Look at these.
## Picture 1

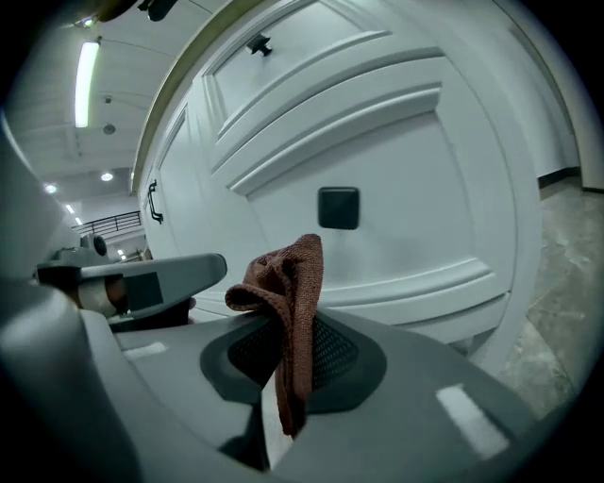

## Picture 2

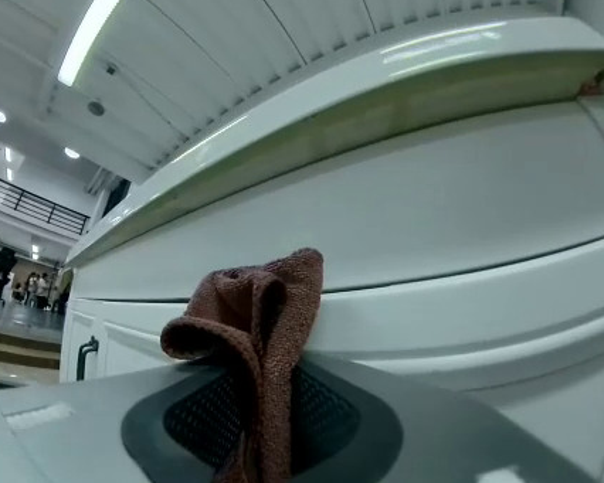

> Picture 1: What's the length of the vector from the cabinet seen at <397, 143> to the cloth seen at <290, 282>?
roughly 12.7 cm
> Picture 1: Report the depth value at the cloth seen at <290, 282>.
roughly 9.0 cm
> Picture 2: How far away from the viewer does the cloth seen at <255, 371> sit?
roughly 8.2 cm
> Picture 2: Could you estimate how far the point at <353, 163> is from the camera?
roughly 14.4 cm
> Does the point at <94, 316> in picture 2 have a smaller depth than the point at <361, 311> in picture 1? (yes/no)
no
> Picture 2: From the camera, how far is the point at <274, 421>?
roughly 7.8 cm
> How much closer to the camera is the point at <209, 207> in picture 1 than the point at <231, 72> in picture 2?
158.2 cm
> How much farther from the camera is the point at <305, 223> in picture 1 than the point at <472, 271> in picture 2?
3.8 cm
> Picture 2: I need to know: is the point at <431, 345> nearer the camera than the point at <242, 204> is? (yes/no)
yes
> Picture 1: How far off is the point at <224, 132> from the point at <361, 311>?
roughly 25.2 cm
